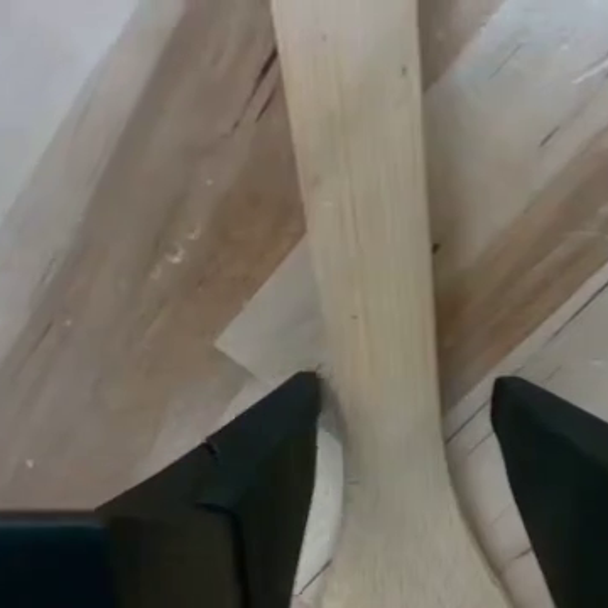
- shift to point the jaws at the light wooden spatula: Right: 0.0 centimetres, down: 3.1 centimetres.
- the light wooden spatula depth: 11.0 centimetres.
